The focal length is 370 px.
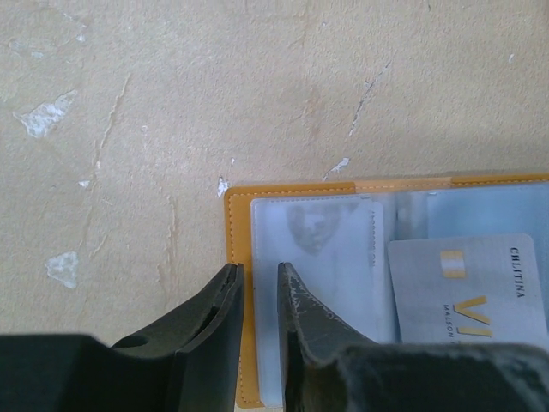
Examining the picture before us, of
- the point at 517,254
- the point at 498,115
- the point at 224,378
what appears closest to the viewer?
the point at 224,378

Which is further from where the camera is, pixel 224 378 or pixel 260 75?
pixel 260 75

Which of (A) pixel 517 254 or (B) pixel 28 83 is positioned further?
(B) pixel 28 83

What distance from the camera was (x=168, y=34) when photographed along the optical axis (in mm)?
163

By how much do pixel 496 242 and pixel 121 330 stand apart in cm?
16.7

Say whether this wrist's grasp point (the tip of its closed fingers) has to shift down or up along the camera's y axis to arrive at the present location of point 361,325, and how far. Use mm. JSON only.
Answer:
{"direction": "down", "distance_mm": 26}

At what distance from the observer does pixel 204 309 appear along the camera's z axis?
0.303 ft

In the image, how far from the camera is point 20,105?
168mm

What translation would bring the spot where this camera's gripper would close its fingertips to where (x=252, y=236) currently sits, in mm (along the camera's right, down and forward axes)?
(-4, -13, 18)

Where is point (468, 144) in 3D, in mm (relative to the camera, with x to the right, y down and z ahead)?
(87, -27, 163)

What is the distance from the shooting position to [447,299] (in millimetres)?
143

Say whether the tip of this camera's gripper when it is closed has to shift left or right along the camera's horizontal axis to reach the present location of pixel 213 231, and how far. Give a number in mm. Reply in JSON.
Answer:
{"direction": "left", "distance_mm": 22}

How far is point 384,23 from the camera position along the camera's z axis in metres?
0.16

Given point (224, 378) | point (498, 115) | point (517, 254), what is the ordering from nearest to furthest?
point (224, 378) → point (517, 254) → point (498, 115)

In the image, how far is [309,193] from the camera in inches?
6.50

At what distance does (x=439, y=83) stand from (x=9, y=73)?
192 mm

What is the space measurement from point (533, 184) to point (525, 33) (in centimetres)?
6.6

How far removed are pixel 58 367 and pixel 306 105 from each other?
0.487 feet

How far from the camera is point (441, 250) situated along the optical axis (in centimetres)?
14.5

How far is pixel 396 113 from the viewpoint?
162mm

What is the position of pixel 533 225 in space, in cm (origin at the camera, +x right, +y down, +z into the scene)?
(11.3, 0.8, 15.7)

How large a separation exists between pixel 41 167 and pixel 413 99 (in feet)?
0.56

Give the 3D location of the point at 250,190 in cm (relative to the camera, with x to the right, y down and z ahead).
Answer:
(-1.1, -0.7, 16.7)

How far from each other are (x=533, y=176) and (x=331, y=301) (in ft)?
0.35

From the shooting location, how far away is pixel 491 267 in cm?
13.5

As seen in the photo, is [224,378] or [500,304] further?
[500,304]

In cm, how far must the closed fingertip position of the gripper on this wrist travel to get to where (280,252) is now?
1.9
